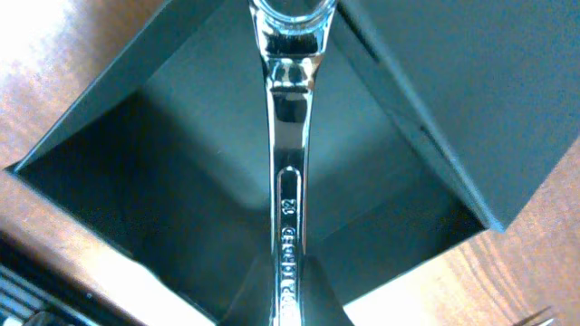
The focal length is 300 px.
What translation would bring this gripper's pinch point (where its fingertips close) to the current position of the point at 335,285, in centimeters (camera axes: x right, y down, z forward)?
(3.5, 5.5, 11.8)

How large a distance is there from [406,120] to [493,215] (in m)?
0.069

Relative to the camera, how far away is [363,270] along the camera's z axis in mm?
206

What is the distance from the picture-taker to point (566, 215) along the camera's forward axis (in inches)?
9.98

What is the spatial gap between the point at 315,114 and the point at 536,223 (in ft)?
0.727

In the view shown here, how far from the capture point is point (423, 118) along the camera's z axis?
13.7 centimetres

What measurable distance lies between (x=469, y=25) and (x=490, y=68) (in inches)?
0.97

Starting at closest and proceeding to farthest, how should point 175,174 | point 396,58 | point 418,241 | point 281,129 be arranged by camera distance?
point 281,129, point 396,58, point 418,241, point 175,174

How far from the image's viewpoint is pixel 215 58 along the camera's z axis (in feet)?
0.671

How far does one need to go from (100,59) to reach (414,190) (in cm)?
25.5

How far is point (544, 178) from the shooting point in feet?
0.553

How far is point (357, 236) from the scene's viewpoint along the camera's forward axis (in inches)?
9.42

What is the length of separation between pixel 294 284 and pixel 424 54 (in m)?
0.111

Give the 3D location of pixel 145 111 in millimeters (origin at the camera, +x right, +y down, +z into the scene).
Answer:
(-107, -38, 221)

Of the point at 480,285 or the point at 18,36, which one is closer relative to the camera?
the point at 18,36

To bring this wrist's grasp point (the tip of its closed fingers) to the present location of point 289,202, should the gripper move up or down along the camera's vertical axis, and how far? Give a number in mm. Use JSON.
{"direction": "up", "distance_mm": 24}

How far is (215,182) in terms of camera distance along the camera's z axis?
0.802 ft

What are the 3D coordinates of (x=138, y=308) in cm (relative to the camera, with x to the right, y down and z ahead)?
(-16.0, 15.7, 31.2)

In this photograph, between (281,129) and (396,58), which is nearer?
(281,129)

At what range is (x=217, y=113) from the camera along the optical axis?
8.70 inches

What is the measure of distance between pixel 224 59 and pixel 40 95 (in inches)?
5.66

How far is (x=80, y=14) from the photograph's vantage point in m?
0.195

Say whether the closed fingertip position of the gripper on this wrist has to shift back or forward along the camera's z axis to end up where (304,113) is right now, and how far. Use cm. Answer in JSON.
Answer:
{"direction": "back", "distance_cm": 2.3}

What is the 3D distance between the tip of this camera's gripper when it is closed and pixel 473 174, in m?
0.114

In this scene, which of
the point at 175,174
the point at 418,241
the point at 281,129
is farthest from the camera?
the point at 175,174

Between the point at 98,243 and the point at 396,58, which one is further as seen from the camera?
the point at 98,243

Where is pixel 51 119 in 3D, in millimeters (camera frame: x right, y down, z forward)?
(-183, -33, 226)
